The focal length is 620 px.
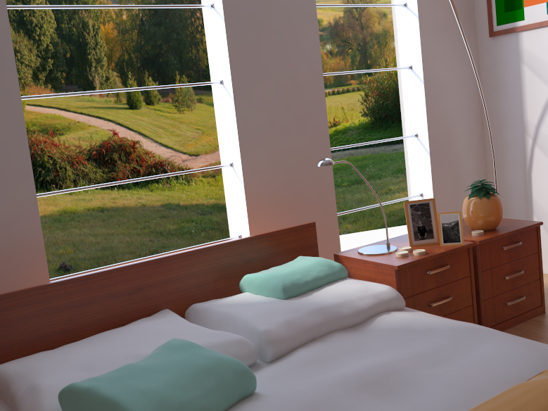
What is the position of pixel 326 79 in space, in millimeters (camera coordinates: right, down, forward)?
(431, -1040, 5156)

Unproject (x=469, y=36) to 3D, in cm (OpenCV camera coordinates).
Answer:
(111, -96, 356)

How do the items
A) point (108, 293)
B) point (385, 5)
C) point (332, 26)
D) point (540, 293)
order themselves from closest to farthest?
point (108, 293)
point (540, 293)
point (385, 5)
point (332, 26)

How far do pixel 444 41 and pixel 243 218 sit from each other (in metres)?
1.57

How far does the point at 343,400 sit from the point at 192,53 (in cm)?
371

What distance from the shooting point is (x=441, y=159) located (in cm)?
349

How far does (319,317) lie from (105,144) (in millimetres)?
2968

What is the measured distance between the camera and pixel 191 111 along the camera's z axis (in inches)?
190

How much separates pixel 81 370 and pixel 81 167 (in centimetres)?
292

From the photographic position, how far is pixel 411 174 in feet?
11.7

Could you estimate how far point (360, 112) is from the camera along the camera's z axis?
5.26 meters

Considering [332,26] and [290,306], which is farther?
[332,26]

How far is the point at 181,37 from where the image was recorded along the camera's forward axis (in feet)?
15.5

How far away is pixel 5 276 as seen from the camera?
2.25 m

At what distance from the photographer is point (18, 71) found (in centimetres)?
418

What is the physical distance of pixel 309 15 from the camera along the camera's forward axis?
2.93m

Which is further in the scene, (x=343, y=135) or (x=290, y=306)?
(x=343, y=135)

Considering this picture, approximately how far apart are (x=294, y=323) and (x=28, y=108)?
3030 mm

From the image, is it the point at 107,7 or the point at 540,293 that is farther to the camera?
the point at 540,293

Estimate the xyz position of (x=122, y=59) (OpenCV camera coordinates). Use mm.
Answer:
(-1122, -1077, 4554)

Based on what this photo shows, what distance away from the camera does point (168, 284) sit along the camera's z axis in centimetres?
234

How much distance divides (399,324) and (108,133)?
312 cm

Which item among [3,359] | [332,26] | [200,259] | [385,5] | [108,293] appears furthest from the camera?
[332,26]
